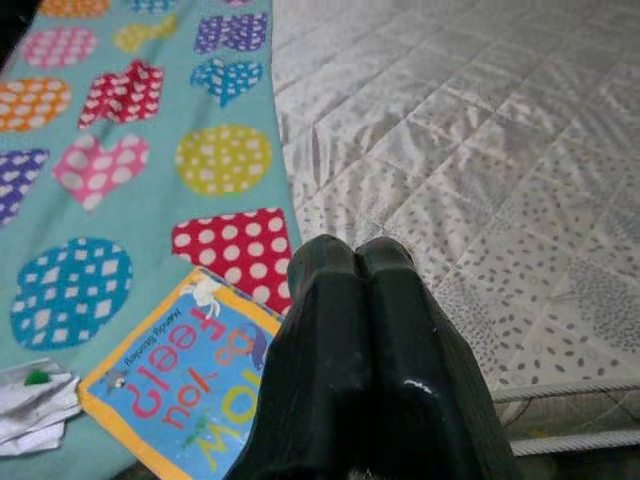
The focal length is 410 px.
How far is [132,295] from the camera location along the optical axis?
429 millimetres

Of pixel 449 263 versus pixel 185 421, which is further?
pixel 449 263

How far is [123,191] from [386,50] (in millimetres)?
498

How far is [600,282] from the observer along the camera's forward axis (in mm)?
435

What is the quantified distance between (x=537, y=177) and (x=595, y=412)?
0.932 feet

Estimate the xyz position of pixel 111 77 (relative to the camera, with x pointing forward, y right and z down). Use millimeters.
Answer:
(663, -343, -262)

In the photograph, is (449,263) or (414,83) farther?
(414,83)

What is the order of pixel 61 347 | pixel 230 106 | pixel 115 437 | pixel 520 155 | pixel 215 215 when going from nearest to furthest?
pixel 115 437 → pixel 61 347 → pixel 215 215 → pixel 520 155 → pixel 230 106

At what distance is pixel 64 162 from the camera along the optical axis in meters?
0.546

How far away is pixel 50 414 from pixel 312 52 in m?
0.640

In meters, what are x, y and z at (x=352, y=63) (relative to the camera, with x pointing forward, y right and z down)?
(0.693, 0.054, -0.297)

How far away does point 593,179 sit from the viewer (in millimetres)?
524

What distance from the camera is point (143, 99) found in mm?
628

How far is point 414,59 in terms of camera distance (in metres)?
0.699

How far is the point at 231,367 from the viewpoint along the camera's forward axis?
37.6 cm

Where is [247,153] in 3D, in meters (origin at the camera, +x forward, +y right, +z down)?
(0.556, -0.100, -0.115)

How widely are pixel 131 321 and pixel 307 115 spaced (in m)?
0.376

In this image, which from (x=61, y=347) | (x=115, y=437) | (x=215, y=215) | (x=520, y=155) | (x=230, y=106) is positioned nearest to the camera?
(x=115, y=437)

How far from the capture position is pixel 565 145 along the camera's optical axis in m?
0.564

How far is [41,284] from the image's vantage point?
0.438 meters

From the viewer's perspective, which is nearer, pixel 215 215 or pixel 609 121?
pixel 215 215

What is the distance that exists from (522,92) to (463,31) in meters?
0.199
